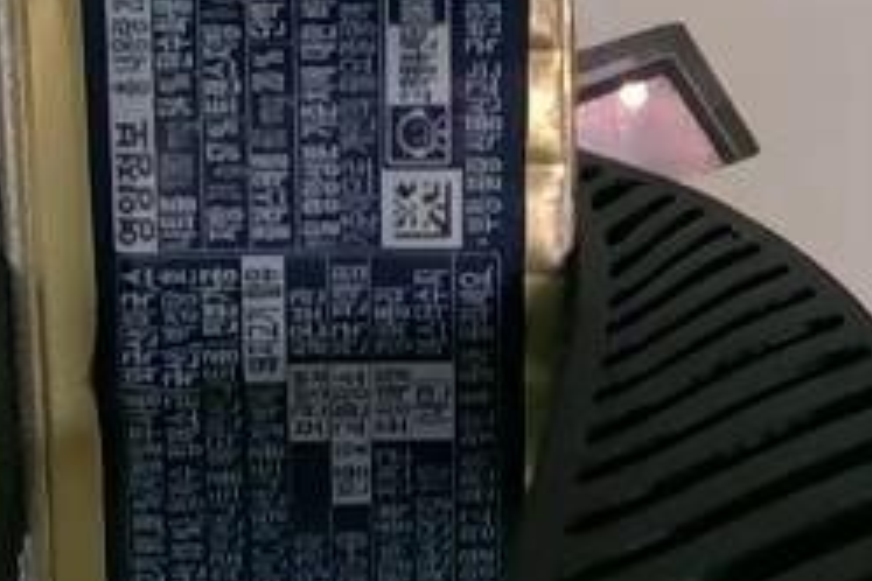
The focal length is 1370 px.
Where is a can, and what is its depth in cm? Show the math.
Location: (281, 29)
Edge pixels: (14, 292), (560, 263)
Size in the image = √((560 - 14)² + (292 - 263)²) = 547 px
Real size ≈ 4.5 cm
Depth = focal length × real size / size in the image = 1370 × 4.5 / 547 = 11.3 cm
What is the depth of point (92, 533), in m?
0.115
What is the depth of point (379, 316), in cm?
11.4
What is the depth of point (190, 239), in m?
0.112
